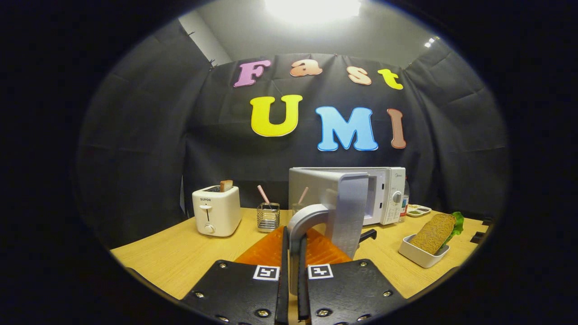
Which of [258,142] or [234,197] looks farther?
[258,142]

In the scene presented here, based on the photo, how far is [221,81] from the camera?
84.9cm

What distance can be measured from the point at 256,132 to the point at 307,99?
14.87 inches

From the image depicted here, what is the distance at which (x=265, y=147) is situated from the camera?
790mm

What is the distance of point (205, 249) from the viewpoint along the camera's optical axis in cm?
30.4

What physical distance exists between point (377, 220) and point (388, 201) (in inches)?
3.88

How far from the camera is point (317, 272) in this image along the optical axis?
6.1 centimetres

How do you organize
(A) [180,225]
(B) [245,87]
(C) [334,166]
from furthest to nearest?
(B) [245,87]
(C) [334,166]
(A) [180,225]

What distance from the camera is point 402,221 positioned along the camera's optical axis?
1.430 ft

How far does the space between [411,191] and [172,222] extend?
1.541 m

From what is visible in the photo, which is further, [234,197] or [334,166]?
[334,166]

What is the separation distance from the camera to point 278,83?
831mm

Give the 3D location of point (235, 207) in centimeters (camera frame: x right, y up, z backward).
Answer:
(-21.2, -16.8, -50.4)

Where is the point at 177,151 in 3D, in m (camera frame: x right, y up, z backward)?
(-0.715, 0.118, -0.708)

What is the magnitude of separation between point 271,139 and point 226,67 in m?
0.923

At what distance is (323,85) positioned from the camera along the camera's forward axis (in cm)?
80.2

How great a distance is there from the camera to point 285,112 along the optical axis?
78.9 centimetres

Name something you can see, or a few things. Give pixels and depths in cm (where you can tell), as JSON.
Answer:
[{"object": "small tray", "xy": [417, 210]}, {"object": "white microwave", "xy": [385, 193], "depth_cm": 43.8}, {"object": "wooden table", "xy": [180, 253]}, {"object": "orange mat", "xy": [271, 250], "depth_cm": 9.3}, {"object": "small white dish", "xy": [422, 254]}, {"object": "curved grey door handle", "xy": [300, 225], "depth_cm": 12.0}]
